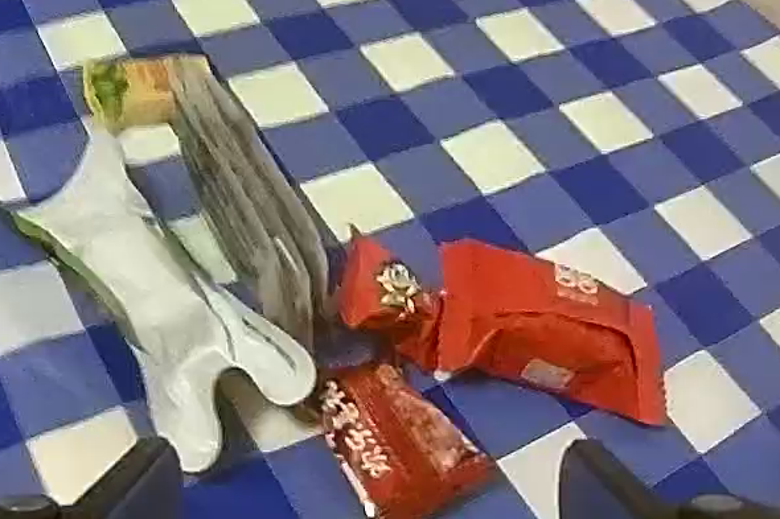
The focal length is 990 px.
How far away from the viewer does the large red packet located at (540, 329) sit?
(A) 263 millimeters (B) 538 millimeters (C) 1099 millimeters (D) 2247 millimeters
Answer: A
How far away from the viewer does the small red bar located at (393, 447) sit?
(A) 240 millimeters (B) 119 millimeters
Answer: A
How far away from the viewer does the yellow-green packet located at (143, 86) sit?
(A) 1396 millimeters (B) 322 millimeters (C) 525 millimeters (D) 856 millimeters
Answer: B
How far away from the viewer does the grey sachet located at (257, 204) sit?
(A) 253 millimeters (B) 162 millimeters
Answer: A
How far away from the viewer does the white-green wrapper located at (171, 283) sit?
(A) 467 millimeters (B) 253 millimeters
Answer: B
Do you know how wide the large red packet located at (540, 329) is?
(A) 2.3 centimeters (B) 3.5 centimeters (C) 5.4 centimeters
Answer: B
